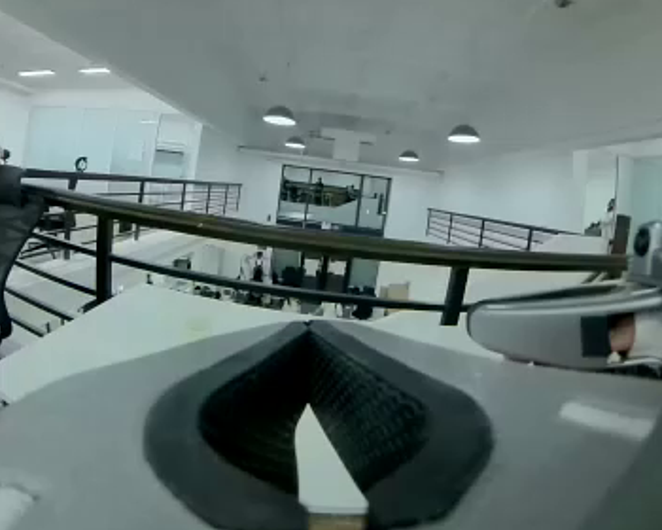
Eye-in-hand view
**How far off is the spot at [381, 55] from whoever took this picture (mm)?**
around 3541 mm

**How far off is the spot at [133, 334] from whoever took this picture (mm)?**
around 614 mm

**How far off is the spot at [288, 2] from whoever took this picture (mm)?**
around 2444 mm

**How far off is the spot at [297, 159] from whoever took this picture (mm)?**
around 6850 mm

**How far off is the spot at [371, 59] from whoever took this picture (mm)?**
around 3660 mm

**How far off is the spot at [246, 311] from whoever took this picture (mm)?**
around 890 mm

